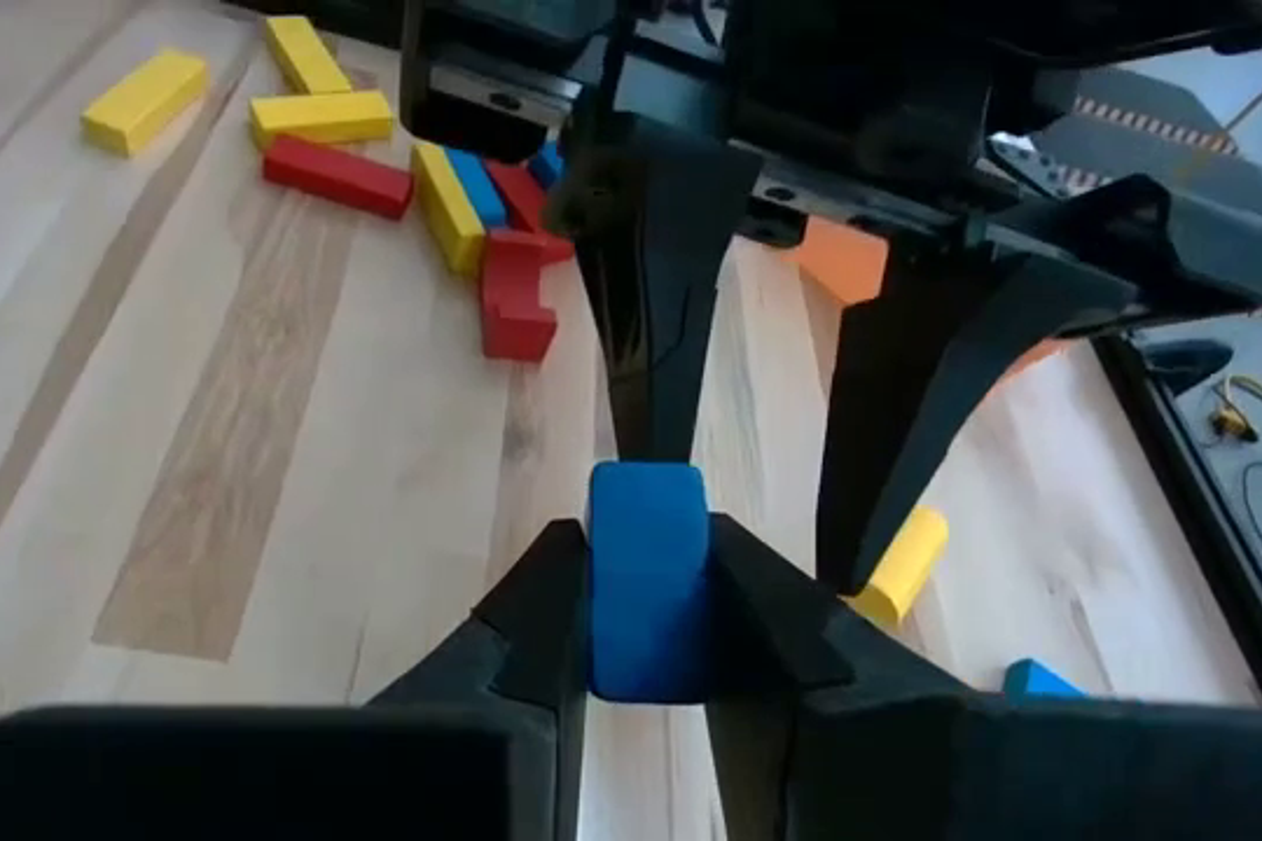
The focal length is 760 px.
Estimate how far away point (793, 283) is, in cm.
47.1
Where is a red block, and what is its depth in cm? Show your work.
Pixel: (333, 174)
Opposite edges: (268, 153), (410, 198)
Apparent size = √((410 - 268)² + (198 - 153)²) = 149 px
Physical size ≈ 7.6 cm
Depth = focal length · physical size / apparent size = 760 · 7.6 / 149 = 38.8 cm
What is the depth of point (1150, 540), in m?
0.428
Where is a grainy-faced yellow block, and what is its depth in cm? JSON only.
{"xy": [447, 206], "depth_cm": 38.7}
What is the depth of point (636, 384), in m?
0.149
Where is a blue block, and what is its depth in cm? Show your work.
Pixel: (648, 510)
Opposite edges: (649, 463), (649, 702)
Apparent size = 702 - 463 = 239 px
Physical size ≈ 2.8 cm
Depth = focal length · physical size / apparent size = 760 · 2.8 / 239 = 8.9 cm
